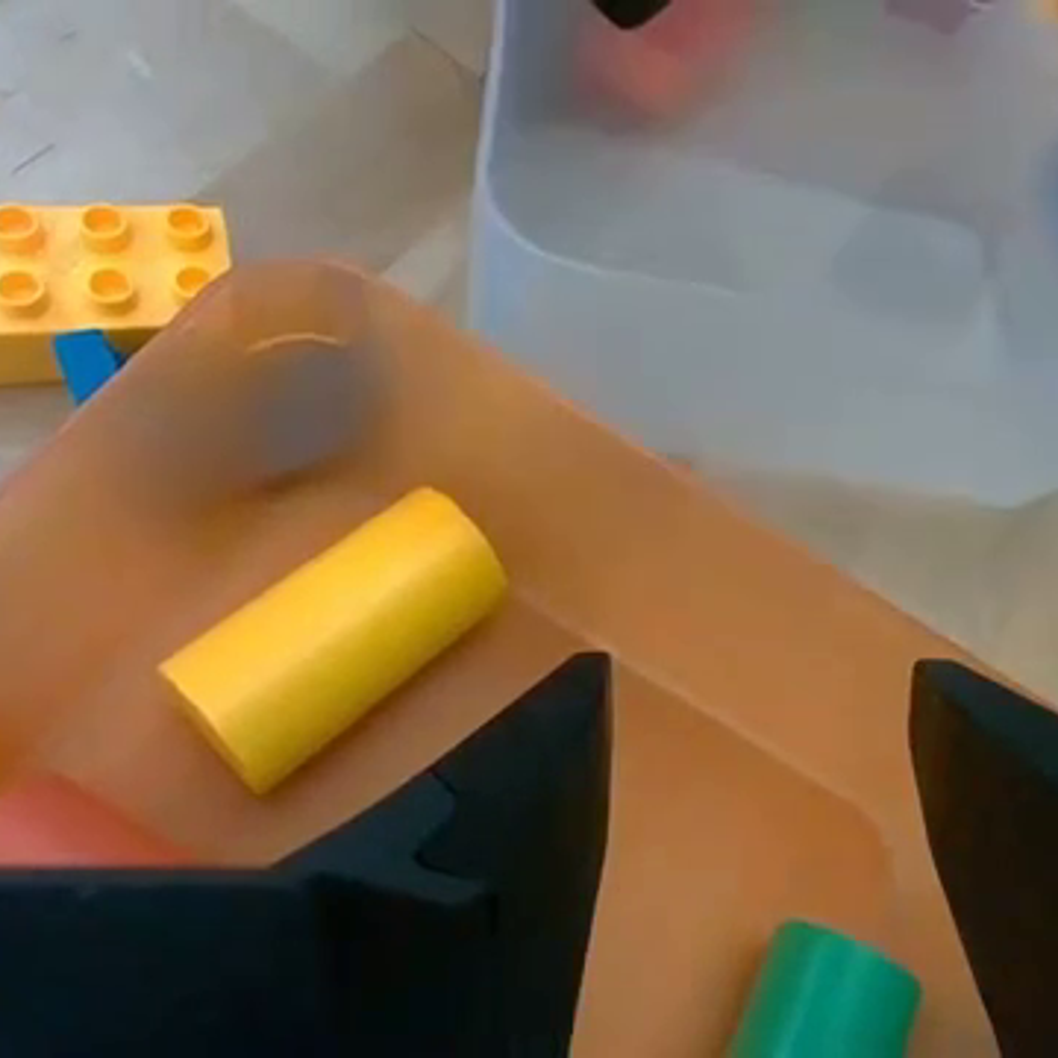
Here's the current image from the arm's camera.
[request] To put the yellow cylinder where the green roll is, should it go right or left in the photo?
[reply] right
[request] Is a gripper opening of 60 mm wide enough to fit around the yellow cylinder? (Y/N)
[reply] Y
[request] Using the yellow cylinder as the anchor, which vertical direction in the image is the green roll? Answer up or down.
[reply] down
